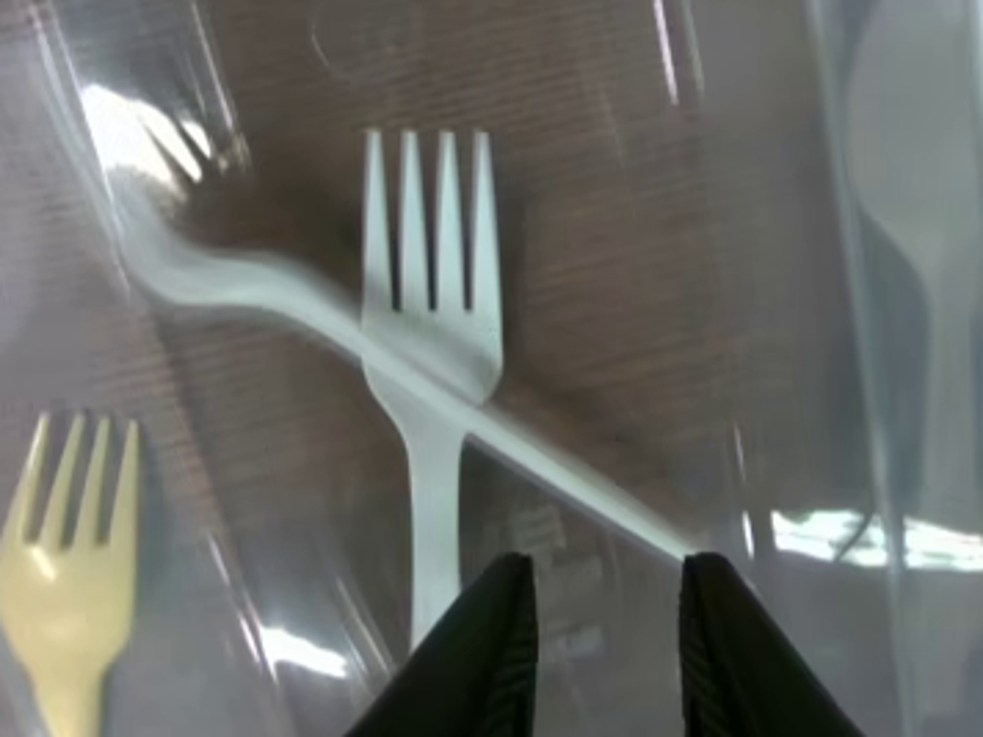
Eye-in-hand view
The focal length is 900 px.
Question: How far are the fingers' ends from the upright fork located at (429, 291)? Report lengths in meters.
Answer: The upright fork located at (429, 291) is located 0.098 meters from the end effector's fingertips.

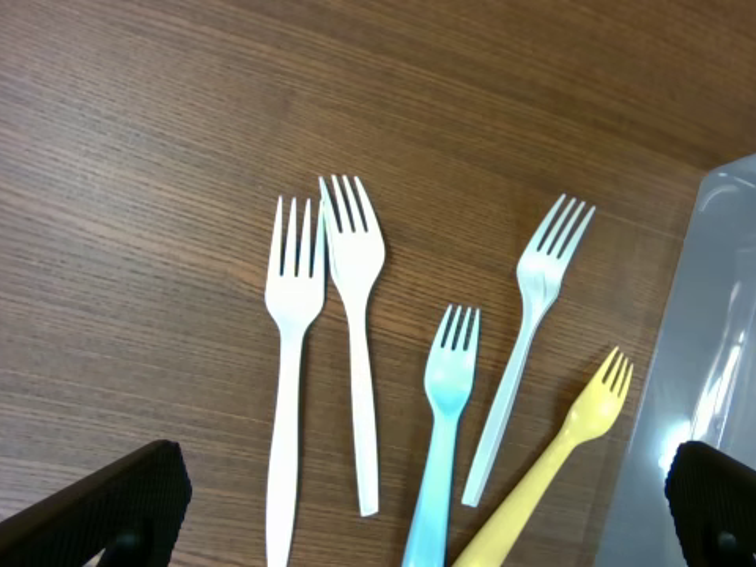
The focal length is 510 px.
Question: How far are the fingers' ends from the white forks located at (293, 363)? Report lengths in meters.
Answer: The white forks located at (293, 363) is located 0.160 meters from the end effector's fingertips.

